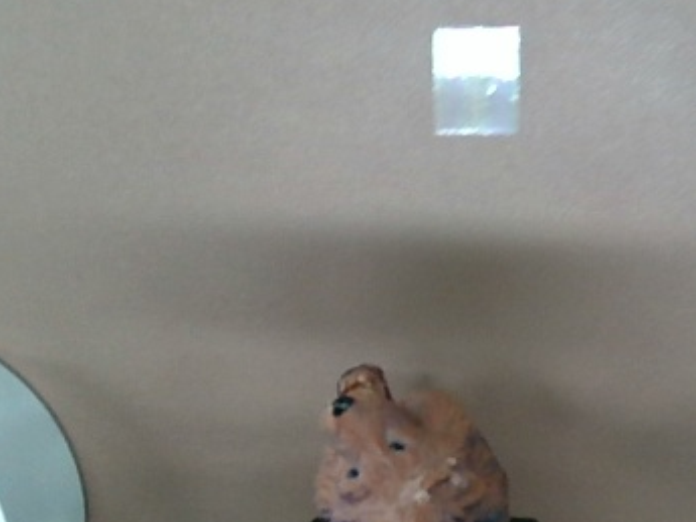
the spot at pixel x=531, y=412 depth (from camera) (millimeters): 230
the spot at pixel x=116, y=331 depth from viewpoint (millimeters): 249
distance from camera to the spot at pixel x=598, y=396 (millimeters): 225
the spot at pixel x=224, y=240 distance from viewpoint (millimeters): 239
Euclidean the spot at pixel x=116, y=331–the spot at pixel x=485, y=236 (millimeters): 115
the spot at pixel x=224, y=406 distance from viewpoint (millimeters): 246
